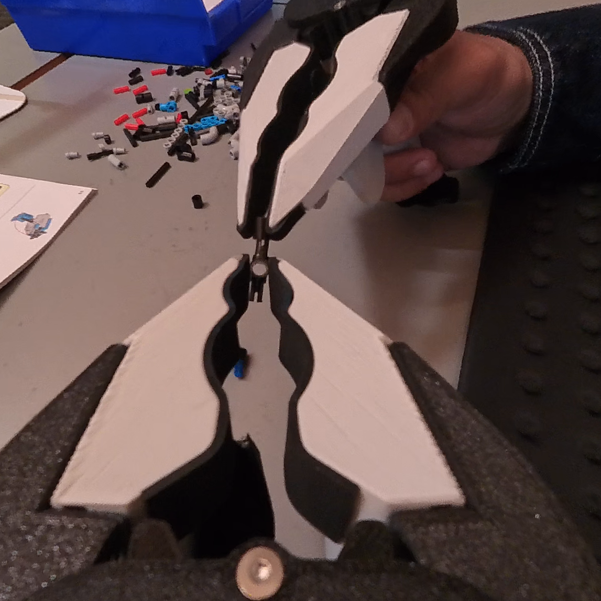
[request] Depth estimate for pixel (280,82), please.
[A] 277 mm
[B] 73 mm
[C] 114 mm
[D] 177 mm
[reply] [D] 177 mm
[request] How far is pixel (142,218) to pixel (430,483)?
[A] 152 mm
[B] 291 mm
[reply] [B] 291 mm
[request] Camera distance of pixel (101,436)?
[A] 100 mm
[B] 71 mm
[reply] [B] 71 mm
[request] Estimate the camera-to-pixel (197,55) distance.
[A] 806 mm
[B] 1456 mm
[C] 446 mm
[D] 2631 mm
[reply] [C] 446 mm
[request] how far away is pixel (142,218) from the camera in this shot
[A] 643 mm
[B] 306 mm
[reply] [B] 306 mm
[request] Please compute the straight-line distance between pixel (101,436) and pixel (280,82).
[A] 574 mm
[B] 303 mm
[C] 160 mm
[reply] [C] 160 mm
